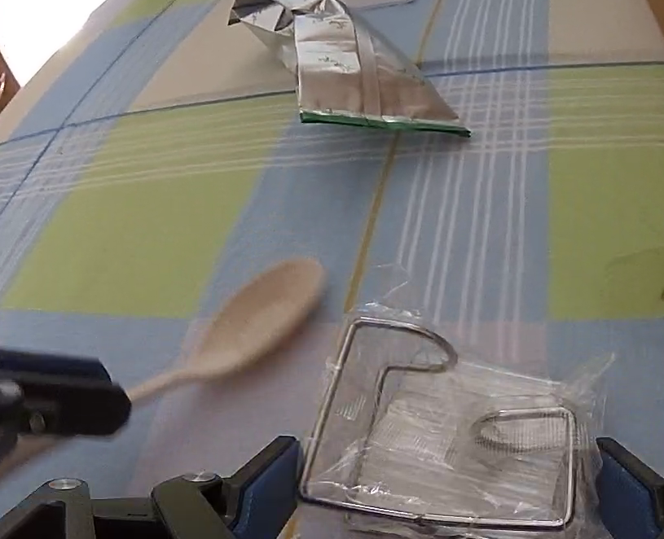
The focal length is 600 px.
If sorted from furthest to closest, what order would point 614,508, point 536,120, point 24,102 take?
point 24,102, point 536,120, point 614,508

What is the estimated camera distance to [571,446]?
0.12m

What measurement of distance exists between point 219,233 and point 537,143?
154mm

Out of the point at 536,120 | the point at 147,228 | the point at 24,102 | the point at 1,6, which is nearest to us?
the point at 536,120

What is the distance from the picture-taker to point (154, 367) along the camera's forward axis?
24.4cm

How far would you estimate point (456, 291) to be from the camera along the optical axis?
222 mm

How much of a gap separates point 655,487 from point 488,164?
0.20 meters

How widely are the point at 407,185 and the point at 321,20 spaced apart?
10.0 centimetres

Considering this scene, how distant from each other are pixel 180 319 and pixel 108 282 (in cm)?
5.9

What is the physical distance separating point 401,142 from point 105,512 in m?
0.24

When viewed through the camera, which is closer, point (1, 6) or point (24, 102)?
point (24, 102)

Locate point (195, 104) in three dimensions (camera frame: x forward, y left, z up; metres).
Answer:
(0.387, 0.092, 0.108)

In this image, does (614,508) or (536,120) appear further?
(536,120)

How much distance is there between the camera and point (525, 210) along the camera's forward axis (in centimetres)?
23.9

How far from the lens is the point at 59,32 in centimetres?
121.1

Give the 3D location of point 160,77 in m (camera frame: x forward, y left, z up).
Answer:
(0.434, 0.133, 0.143)

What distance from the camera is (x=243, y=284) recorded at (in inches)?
10.23

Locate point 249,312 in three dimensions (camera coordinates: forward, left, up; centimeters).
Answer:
(23.8, 3.2, -1.6)

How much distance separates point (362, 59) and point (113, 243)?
0.16 metres

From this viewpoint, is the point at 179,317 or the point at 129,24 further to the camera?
the point at 129,24

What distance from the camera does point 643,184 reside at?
22.9 cm

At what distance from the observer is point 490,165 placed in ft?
0.86

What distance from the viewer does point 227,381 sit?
0.23 m
